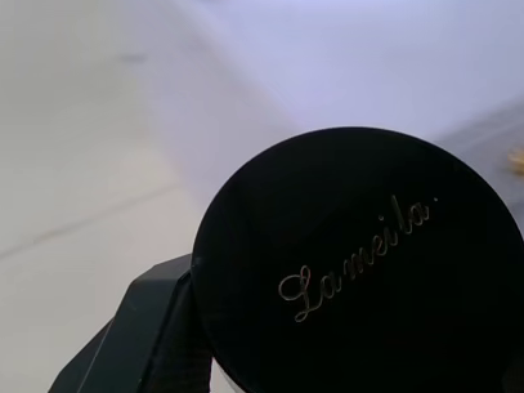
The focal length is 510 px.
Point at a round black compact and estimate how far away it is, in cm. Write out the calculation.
Location: (362, 268)
Edges: (232, 382), (487, 185)
Apparent size = sqrt((487 - 232)**2 + (382 - 185)**2) = 322 px
Actual size ~ 4.9 cm
Distance from the camera = focal length * actual size / apparent size = 510 * 4.9 / 322 = 7.8 cm
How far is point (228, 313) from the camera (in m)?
0.07
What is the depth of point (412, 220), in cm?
7.9
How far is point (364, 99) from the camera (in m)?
0.14
